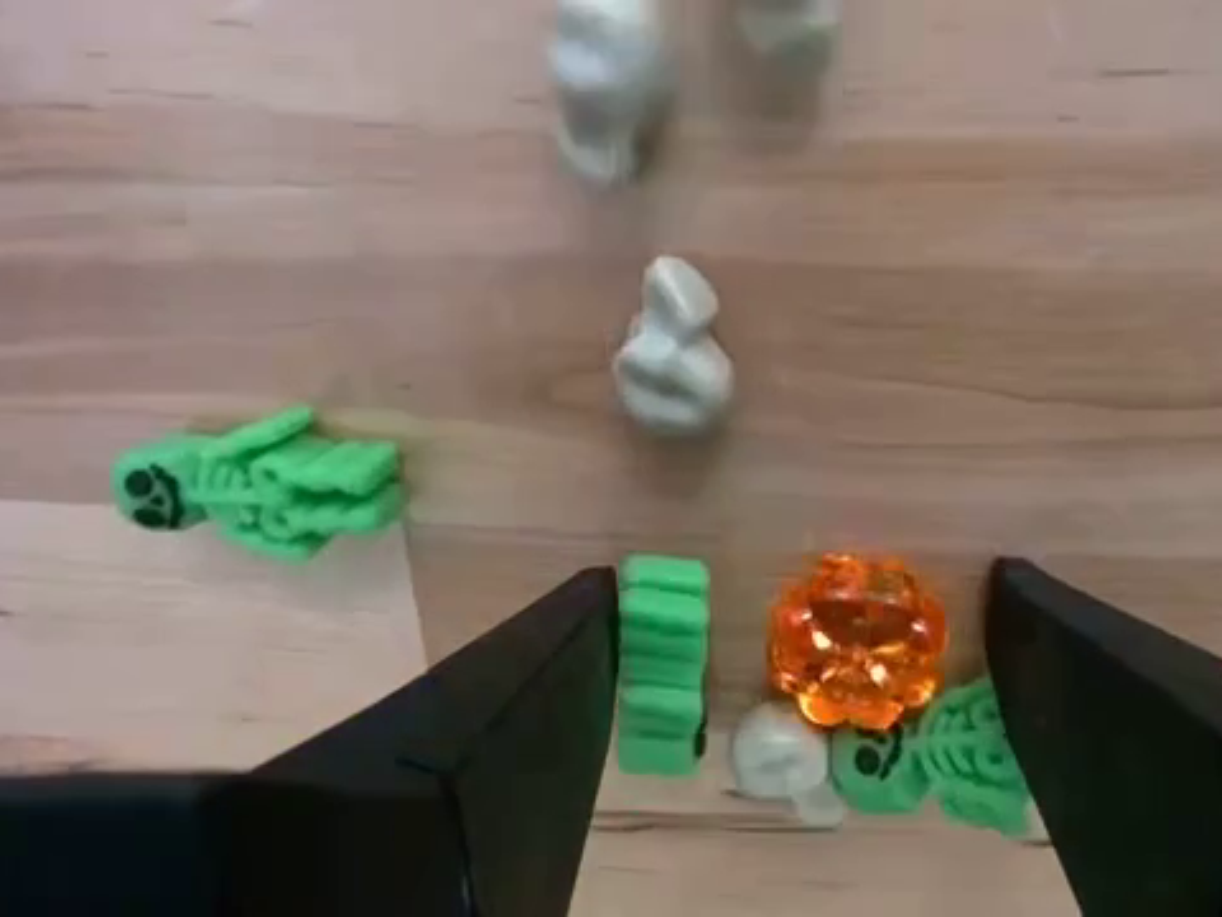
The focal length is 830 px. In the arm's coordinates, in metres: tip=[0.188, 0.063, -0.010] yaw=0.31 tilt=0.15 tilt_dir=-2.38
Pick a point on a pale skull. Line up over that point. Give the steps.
Pale skull: at (782, 750)
Where the gripper would land: (815, 597)
Gap right in the image ≈ -0.003 m
Gap up in the image ≈ -0.022 m
Image right, in the arm's axes = (cos(yaw), sin(yaw)) = (cos(0.31), sin(0.31)) = (0.952, 0.305)
Image up, in the arm's axes = (-sin(yaw), cos(yaw)) = (-0.305, 0.952)
Move = gap right × image right + gap up × image up = -0.003 × (0.952, 0.305) + (-0.022) × (-0.305, 0.952) = (0.004, -0.022) m
Target = tip + move = (0.188, 0.063) + (0.004, -0.022) = (0.192, 0.041) m
Length of the move = √(0.004² + (-0.022)²) = 0.022 m
Lined up before the move (within 0.02 m)? 0.022 ≥ 0.02, so no
